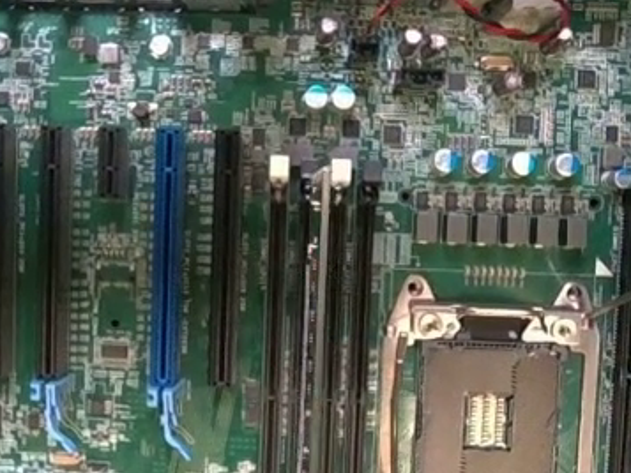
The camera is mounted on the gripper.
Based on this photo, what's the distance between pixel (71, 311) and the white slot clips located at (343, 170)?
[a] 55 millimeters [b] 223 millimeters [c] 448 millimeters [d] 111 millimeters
[d]
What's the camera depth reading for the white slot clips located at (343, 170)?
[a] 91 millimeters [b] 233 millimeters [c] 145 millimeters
[b]
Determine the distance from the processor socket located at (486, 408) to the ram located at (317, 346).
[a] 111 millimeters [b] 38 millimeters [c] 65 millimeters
[c]
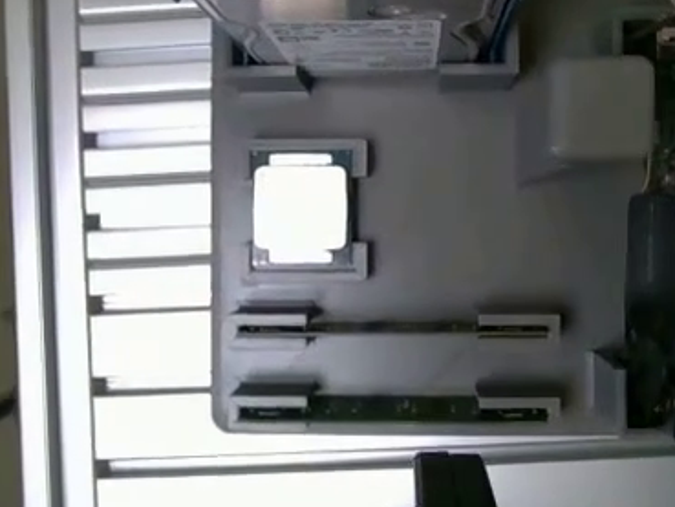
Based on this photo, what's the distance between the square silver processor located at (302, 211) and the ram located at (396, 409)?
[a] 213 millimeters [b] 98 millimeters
[b]
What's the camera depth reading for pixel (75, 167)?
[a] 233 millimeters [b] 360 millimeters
[b]
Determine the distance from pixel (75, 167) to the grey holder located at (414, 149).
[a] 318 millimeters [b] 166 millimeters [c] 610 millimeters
[b]
